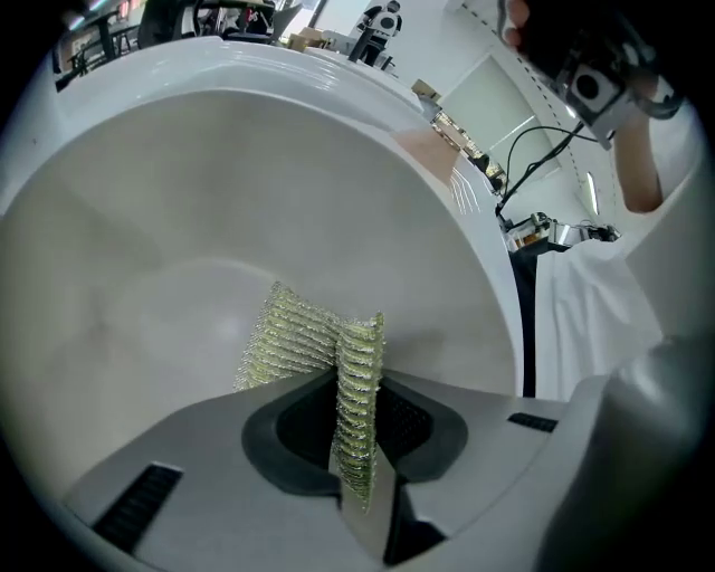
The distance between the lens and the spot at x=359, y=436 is 8 cm.
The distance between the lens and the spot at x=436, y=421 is 5 cm.
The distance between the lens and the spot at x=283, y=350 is 10 cm.
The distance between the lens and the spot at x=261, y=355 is 10 cm.
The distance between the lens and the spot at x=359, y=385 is 8 cm.
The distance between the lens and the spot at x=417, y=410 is 6 cm.
